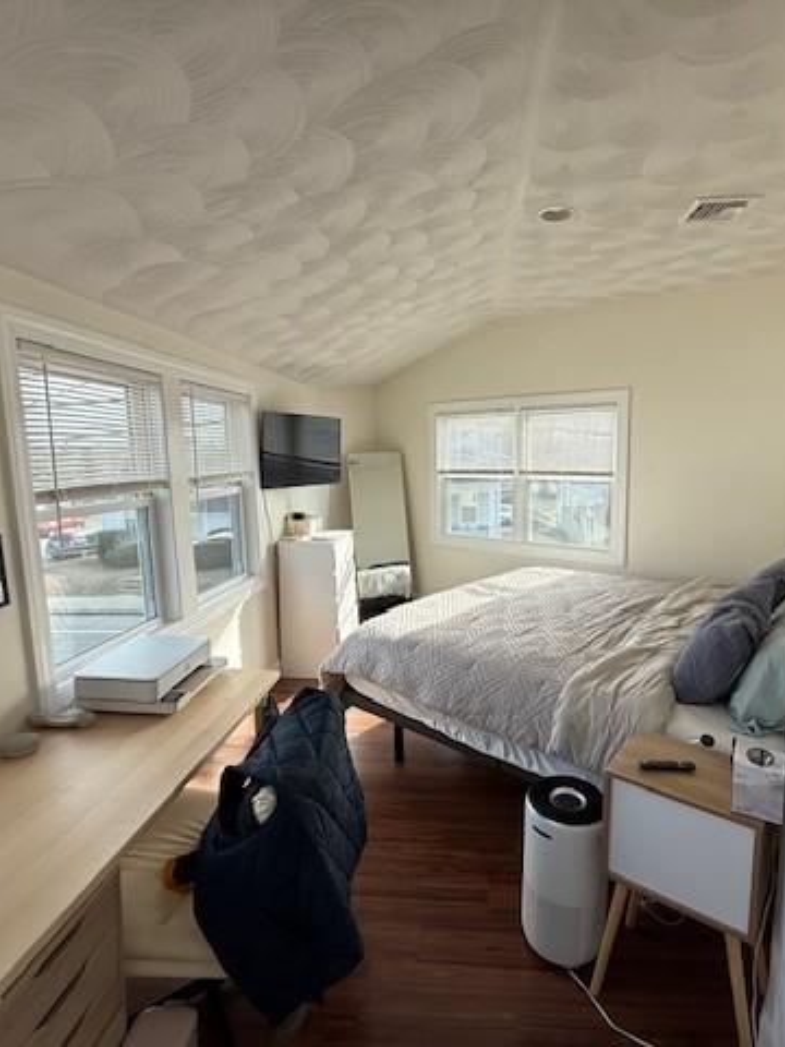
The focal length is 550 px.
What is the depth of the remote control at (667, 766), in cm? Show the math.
Opposite edges: (638, 764), (696, 767)
Actual span across the line of sight ≈ 15.7 cm
Apparent span = √((696 − 638)² + (767 − 764)²) = 58 px
Depth = focal length × actual span / apparent span = 550 × 15.7 / 58 = 148.9 cm
